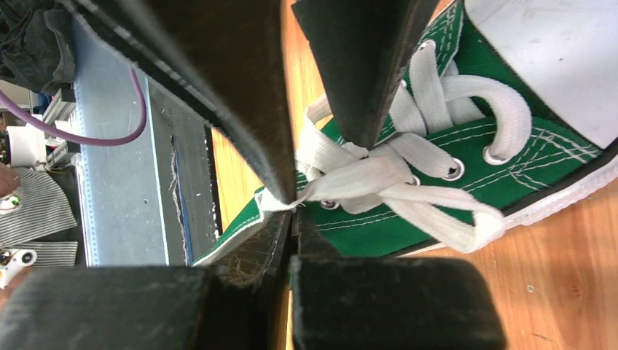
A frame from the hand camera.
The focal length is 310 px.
Q1. Looking at the image, is the sneaker seen at (494, 151) situated on the gripper's left or right?
A1. right

